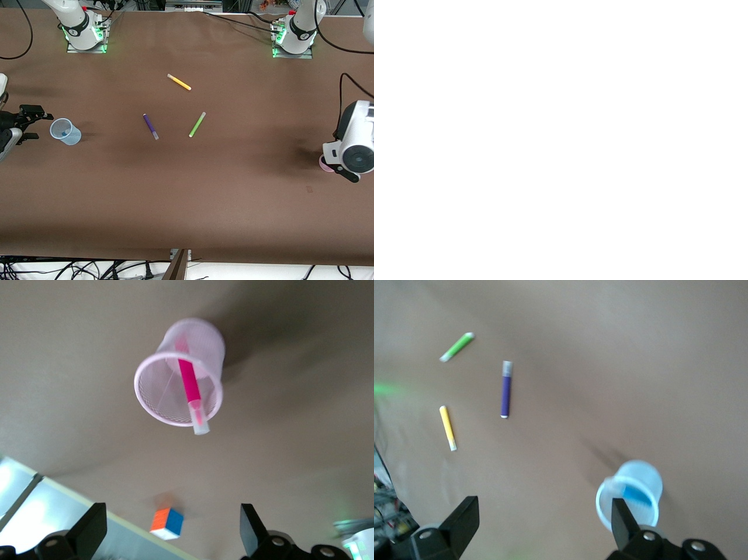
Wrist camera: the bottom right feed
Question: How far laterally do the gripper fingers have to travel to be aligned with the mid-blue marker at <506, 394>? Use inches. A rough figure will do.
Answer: 5 inches left or so.

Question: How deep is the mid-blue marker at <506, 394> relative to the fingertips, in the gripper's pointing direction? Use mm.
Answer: Roughly 371 millimetres ahead of the tips.

